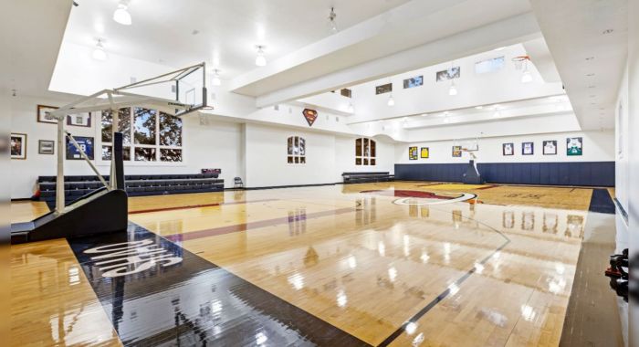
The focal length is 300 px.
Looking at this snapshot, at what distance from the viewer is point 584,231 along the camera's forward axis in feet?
14.5

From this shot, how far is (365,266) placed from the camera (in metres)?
2.93

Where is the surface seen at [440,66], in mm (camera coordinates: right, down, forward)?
(5092, -4515, 12547)

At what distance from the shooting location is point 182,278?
8.71 ft

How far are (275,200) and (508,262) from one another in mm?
6257

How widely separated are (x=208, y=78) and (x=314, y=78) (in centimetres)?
366

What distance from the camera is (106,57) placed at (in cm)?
746

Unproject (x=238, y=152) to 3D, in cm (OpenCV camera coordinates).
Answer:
(-338, -86, 1245)

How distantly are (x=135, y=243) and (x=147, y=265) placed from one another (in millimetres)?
1011

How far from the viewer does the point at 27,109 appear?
26.3 ft

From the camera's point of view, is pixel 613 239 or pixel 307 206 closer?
pixel 613 239

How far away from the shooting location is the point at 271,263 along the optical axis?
3039 millimetres

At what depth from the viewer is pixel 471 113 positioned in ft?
49.7

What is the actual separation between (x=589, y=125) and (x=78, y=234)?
16.9m

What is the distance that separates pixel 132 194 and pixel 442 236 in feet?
30.0

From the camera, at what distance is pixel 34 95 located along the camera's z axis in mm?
7969

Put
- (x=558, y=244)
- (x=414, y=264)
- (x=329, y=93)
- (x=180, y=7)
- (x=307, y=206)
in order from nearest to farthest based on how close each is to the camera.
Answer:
(x=414, y=264)
(x=558, y=244)
(x=180, y=7)
(x=307, y=206)
(x=329, y=93)

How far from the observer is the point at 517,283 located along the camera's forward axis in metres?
2.51

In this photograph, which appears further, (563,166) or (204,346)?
(563,166)

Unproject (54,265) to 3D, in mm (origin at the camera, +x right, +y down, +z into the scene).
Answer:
(-2659, 920, 2988)

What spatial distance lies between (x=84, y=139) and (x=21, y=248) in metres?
6.56

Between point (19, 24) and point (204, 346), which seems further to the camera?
point (19, 24)

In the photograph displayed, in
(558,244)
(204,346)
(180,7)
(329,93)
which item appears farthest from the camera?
(329,93)
